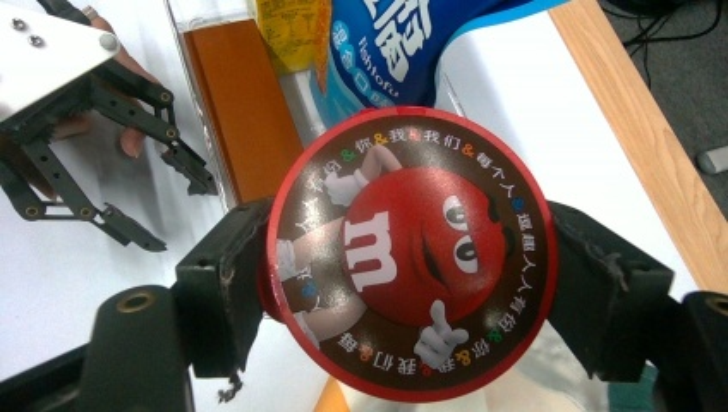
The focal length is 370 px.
Ranking the point at column 215, row 315 and the point at column 668, row 143 by depth, the farther comes out as the point at column 668, row 143.
For the point at column 35, row 206 versus the point at column 265, row 323, closer to the camera is the point at column 35, row 206.
The estimated depth of the point at column 673, row 234 from the camera is 35 centimetres.
